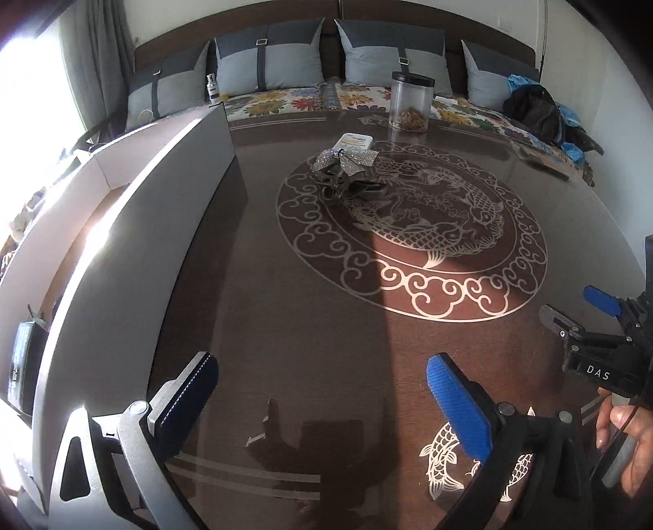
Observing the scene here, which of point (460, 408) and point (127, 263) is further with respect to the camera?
point (127, 263)

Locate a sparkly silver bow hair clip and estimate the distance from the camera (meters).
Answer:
[345,171], 0.235 meters

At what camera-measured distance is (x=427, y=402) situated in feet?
0.495

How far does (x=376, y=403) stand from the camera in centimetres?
15.4

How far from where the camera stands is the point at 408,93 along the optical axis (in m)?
0.346

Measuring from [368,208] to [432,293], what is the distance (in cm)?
11.9

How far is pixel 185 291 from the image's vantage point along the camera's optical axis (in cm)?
21.4

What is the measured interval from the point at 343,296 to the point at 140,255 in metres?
0.171

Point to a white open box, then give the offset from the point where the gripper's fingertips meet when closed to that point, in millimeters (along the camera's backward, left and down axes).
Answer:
(135, 228), offset (-25, 145, -77)

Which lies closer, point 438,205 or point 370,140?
point 438,205

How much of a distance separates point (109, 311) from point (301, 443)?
0.159m

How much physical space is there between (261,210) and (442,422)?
10.62 inches

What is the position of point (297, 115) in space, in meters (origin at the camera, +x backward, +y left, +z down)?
(-0.468, 0.050, -0.370)

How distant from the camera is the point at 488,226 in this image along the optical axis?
0.810 feet

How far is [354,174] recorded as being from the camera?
233 mm

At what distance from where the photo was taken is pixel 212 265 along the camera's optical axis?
23.0 centimetres

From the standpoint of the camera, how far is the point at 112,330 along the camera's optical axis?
13.0 centimetres

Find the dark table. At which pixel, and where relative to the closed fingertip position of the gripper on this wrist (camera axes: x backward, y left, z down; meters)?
(310, 310), offset (-0.067, 0.007, -0.012)

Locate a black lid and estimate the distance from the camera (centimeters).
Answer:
(413, 79), 31.7 centimeters

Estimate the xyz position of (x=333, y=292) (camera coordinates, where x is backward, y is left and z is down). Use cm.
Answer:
(-20.6, -1.1, 0.8)

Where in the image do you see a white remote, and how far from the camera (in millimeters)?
(352,143), 332 millimeters

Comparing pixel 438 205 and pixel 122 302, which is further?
pixel 438 205
